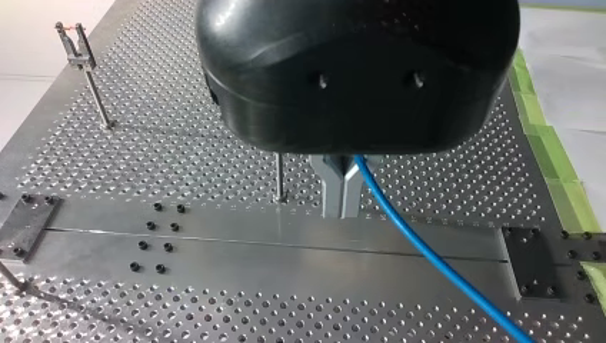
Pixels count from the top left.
> Estimate the camera's range to point (169,75). (Unit: mm) Tell me briefly.
About 774 millimetres from the camera.
> Find the depth of point (569,22). (Unit: mm) Tell me briefly.
Depth: 953 millimetres.
> In this picture, how far from the camera is point (253,239)? (Unit: mm) Answer in a sentence.
Its depth is about 545 millimetres.
> How much distance separates the camera from point (142,293)? (Unit: mm) Tell me briefly.
493 millimetres, roughly.
> Quick check: how far is point (135,266) from point (169,75)? (Unit: mm) Tell me briefly.
Best guess: 391 millimetres.
